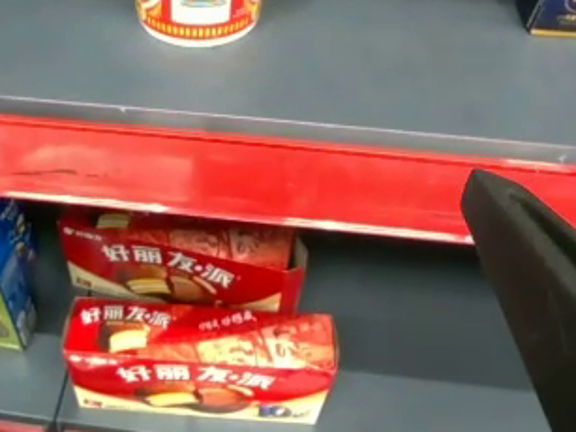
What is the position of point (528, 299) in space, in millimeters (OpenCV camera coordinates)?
(38, 13, 107)

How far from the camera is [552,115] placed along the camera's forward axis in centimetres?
30.1

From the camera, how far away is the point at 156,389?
55.8 cm

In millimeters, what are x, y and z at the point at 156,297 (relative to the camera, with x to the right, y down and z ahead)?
(-142, 88, 648)

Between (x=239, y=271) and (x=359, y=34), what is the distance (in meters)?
0.318

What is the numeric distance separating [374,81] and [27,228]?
1.492ft

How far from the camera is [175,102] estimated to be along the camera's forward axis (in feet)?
0.918

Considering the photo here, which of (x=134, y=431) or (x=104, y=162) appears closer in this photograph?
(x=104, y=162)

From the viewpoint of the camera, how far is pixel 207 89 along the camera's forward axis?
0.946 ft

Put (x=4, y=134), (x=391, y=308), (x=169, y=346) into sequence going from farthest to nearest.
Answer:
(x=391, y=308), (x=169, y=346), (x=4, y=134)

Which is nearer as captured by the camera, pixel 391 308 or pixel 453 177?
pixel 453 177

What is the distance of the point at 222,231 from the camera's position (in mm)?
595

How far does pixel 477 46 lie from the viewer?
0.336m

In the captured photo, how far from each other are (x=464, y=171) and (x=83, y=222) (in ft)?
1.357

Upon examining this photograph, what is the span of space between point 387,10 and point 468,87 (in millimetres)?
73

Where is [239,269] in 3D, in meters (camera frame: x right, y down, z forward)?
(-0.049, 0.052, 0.597)

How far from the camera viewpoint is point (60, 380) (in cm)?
60.3

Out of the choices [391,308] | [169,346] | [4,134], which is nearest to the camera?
[4,134]

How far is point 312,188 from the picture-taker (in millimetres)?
284

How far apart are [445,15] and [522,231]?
0.272 metres

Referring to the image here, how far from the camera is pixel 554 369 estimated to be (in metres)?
0.101

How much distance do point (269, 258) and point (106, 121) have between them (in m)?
0.334

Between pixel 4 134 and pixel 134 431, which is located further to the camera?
pixel 134 431
